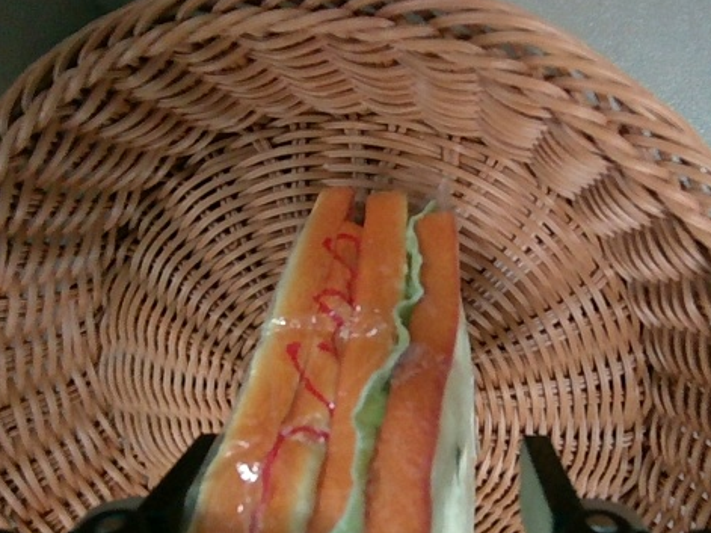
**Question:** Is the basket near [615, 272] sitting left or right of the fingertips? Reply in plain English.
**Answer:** My answer: right.

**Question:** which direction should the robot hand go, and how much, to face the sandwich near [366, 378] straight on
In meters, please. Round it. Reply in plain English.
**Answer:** Shift 0.00m to the left and 0.03m up.

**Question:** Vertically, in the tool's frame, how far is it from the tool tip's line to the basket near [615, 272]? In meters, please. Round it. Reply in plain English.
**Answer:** I'd say 0.04m up.

